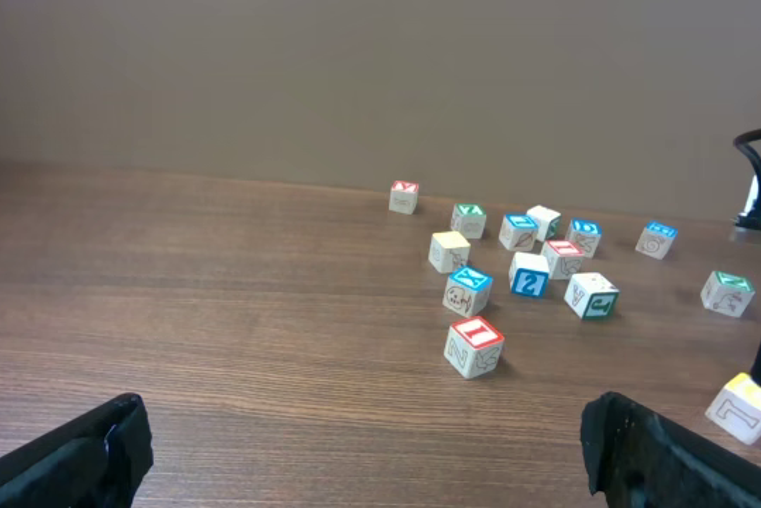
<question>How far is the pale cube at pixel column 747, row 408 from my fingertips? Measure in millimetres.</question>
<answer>338 millimetres</answer>
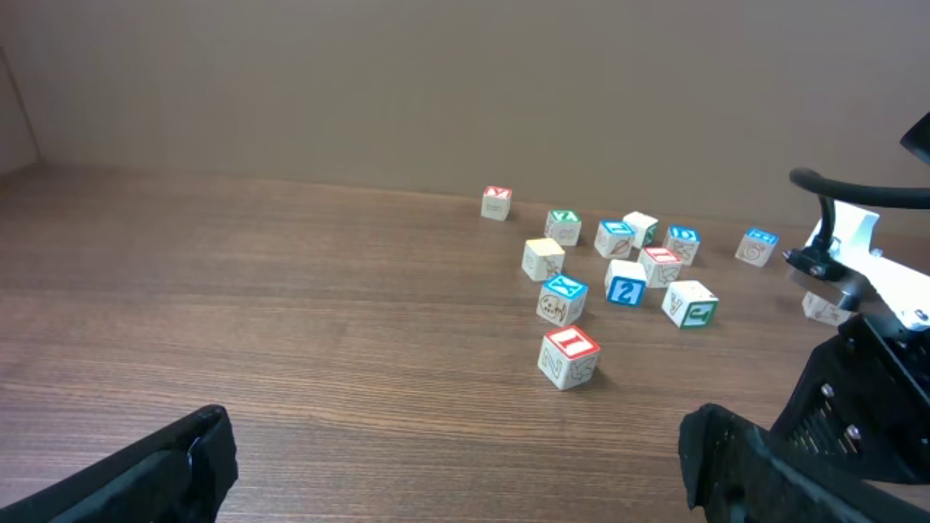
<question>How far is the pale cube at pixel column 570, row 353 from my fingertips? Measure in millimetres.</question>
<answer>245 millimetres</answer>
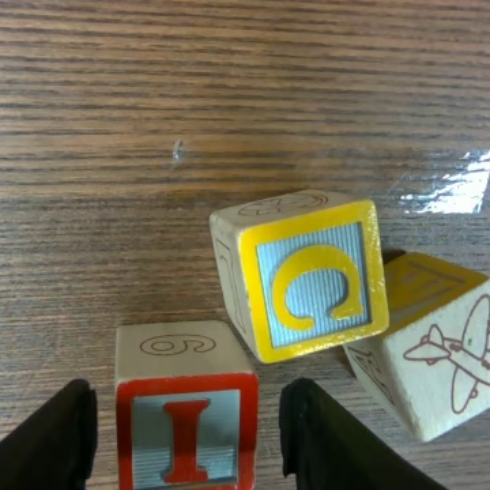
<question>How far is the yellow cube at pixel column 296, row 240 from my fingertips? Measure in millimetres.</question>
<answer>42 millimetres</answer>
